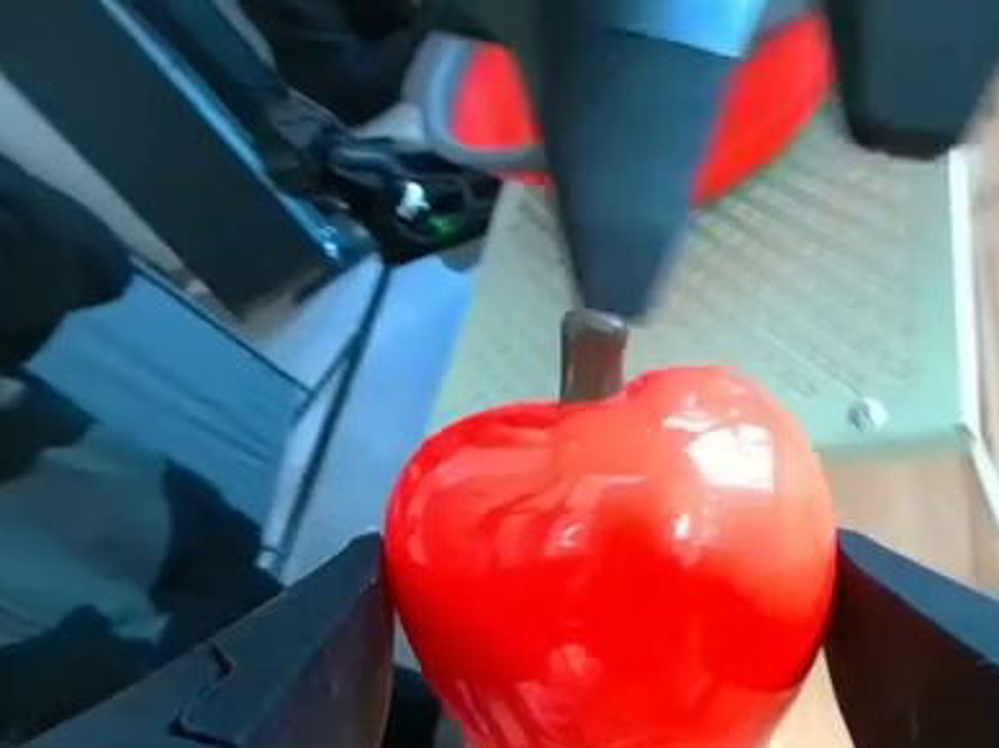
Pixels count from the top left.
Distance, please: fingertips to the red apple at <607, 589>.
25 mm.
